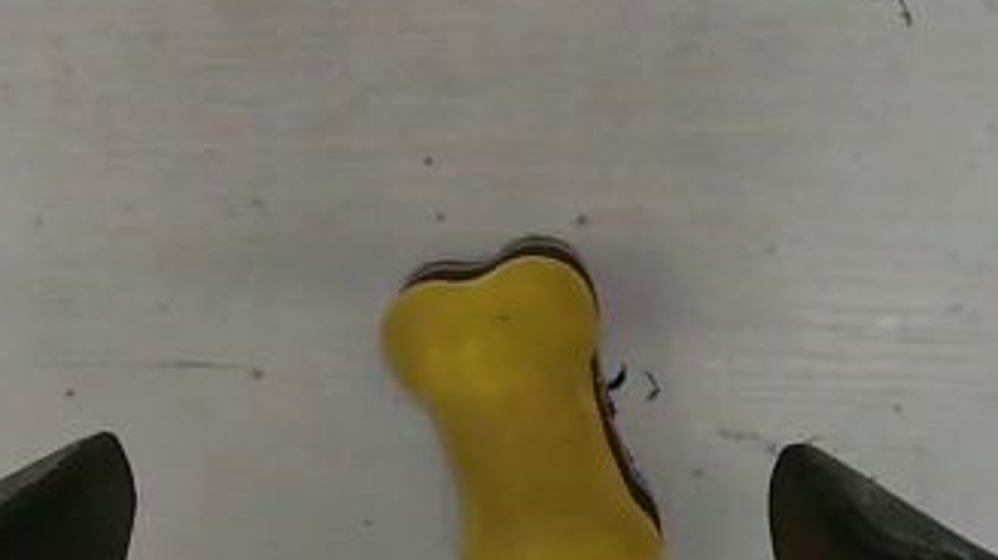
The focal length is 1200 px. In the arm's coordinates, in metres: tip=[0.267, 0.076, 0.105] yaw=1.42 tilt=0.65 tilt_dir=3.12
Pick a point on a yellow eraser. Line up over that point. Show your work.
Yellow eraser: at (491, 339)
Spot straight below the gripper: (500, 336)
Offset right in the picture ≈ -0.002 m
Offset up in the picture ≈ 0.000 m
Picture right, in the arm's axes = (cos(yaw), sin(yaw)) = (cos(1.42), sin(1.42)) = (0.150, 0.989)
Picture up, in the arm's axes = (-sin(yaw), cos(yaw)) = (-0.989, 0.150)
Move = offset right × picture right + offset up × picture up = -0.002 × (0.150, 0.989) + 0.000 × (-0.989, 0.150) = (0.000, -0.002) m
Goal = tip + move = (0.267, 0.076) + (0.000, -0.002) = (0.267, 0.074) m
Distance to move = √(0.000² + (-0.002)²) = 0.002 m
Lined up already (within 0.02 m)? 0.002 < 0.02, so yes
